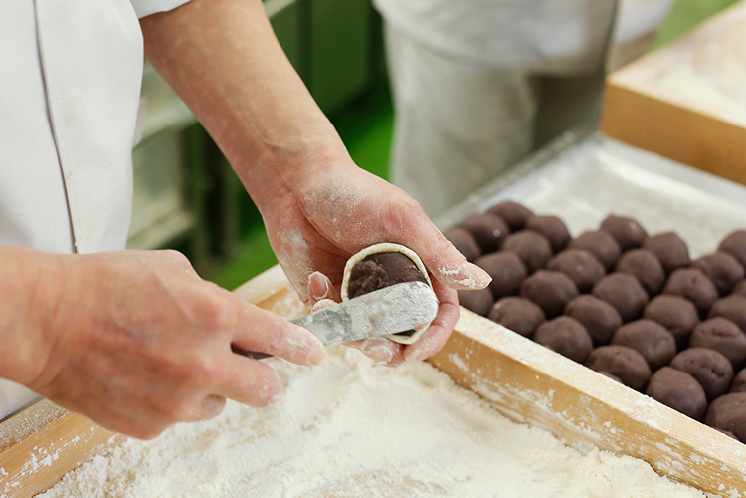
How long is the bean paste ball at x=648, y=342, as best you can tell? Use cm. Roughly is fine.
4 centimetres
